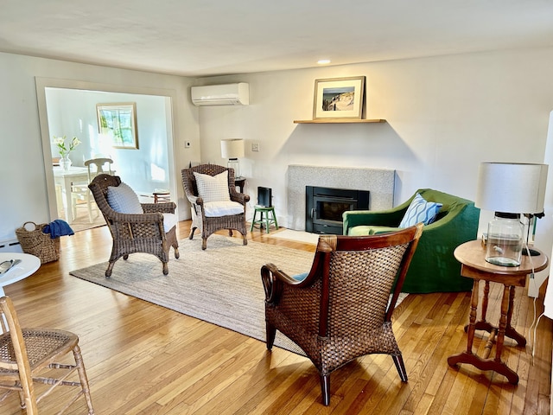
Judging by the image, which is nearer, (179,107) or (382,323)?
(382,323)

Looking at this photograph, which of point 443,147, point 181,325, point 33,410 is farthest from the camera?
point 443,147

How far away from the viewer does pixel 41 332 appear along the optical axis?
1.97 meters

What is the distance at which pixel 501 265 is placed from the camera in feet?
7.08

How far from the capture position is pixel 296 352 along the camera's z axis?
102 inches

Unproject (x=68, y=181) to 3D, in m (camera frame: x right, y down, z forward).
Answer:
(-3.19, -0.39, 6.21)

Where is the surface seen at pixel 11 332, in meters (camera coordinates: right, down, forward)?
(-1.03, 0.48, 1.57)

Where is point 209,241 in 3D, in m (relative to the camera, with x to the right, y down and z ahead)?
(-0.85, 0.44, 5.16)

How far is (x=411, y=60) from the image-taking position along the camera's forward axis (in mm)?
4660

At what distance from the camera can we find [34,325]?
117 inches

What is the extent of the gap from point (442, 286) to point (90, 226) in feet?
16.6

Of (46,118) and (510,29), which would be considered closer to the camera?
(510,29)

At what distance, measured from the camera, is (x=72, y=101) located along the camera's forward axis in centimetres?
777

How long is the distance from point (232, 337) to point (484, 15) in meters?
2.82

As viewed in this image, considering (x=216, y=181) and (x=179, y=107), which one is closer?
(x=216, y=181)

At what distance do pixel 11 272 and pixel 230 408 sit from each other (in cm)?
134

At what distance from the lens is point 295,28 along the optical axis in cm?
313

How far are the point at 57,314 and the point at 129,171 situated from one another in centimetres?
493

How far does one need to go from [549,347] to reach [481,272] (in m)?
0.94

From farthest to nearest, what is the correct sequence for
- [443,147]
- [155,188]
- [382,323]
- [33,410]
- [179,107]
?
1. [155,188]
2. [179,107]
3. [443,147]
4. [382,323]
5. [33,410]

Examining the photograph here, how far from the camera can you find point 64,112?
25.8ft

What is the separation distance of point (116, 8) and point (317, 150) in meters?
3.37

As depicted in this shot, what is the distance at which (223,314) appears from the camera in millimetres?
3137
